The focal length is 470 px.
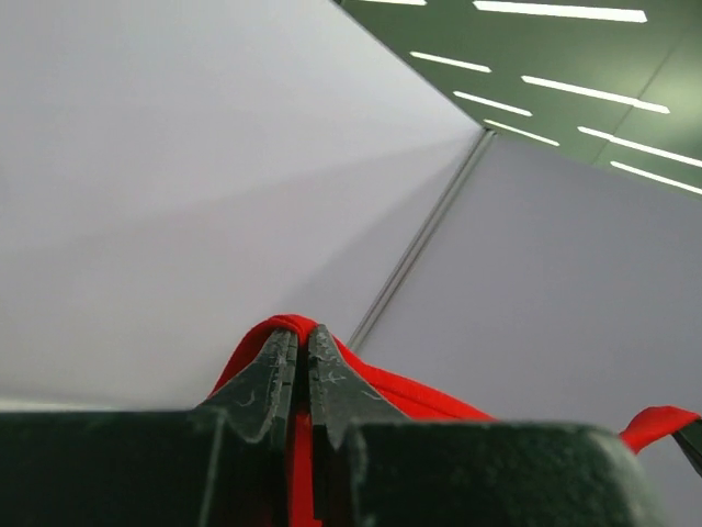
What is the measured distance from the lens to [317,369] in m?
0.099

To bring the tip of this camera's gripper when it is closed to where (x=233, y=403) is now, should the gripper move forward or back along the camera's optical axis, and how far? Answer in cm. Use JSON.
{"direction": "back", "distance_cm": 6.8}

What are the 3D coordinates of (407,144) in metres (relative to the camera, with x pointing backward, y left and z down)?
(-1.065, -0.120, -0.265)

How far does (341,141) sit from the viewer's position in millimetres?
968

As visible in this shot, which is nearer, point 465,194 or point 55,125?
point 55,125

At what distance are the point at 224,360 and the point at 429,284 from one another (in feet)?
1.782

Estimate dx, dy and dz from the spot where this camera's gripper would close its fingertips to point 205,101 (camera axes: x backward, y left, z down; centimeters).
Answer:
(-63.3, 23.2, -29.4)

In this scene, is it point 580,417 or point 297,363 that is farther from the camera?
point 580,417

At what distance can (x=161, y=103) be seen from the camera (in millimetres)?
744

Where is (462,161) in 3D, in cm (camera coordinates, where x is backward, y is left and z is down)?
(-118.7, -26.6, -24.9)

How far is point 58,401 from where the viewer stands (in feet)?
2.971

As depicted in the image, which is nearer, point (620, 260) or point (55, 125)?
point (55, 125)

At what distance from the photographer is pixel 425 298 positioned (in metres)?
1.225

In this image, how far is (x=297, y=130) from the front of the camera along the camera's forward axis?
900 millimetres

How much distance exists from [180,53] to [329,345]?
74.9cm

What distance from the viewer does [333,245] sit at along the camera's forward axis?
1.099 metres

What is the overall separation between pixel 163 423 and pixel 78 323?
3.184 feet

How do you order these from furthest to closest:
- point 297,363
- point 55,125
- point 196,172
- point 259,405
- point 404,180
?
point 404,180 → point 196,172 → point 55,125 → point 297,363 → point 259,405

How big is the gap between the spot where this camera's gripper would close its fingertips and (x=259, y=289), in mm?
919

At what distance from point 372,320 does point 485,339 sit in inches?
12.51

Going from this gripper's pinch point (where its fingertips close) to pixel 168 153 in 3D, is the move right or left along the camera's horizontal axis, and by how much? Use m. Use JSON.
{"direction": "left", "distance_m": 0.301}

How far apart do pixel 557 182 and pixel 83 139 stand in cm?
94.8

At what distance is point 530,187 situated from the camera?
1.114 meters

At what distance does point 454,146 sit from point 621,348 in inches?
21.83

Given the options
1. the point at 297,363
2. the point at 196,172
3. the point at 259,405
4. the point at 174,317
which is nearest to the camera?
the point at 259,405

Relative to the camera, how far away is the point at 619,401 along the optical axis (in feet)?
2.949

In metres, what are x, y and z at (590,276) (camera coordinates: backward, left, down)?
(-0.989, -0.474, 0.025)
